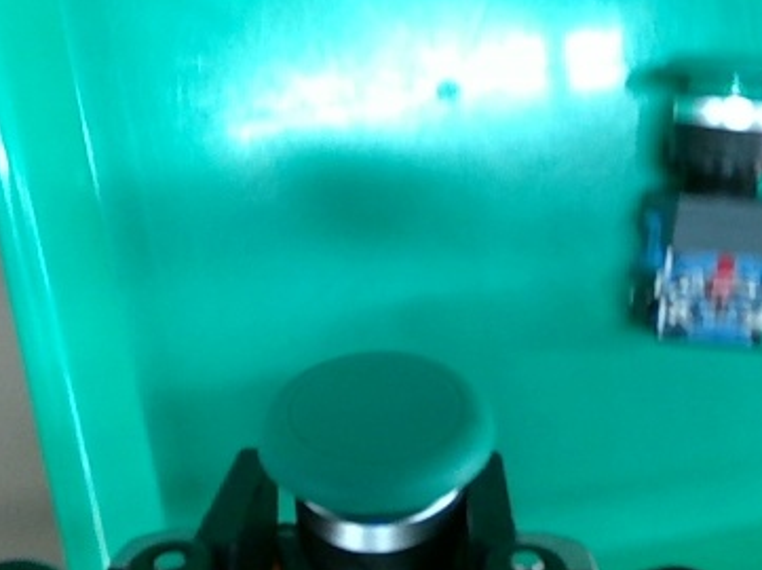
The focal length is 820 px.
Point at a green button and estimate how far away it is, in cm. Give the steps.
Location: (372, 433)
Opposite edges: (264, 435), (492, 435)
Apparent size = 492 - 264 = 228 px
Real size: about 3.7 cm
Distance = focal length * real size / apparent size = 820 * 3.7 / 228 = 13.3 cm
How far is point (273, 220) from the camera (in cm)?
24.1
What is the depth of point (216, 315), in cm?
24.3
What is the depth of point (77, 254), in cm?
22.9
